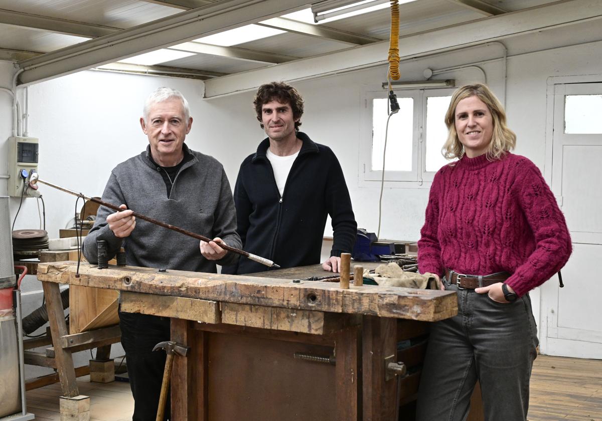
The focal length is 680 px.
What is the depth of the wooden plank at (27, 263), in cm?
429.7
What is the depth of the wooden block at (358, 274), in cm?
211.9
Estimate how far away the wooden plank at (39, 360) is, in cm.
423.4
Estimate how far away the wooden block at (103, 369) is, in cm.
493.8
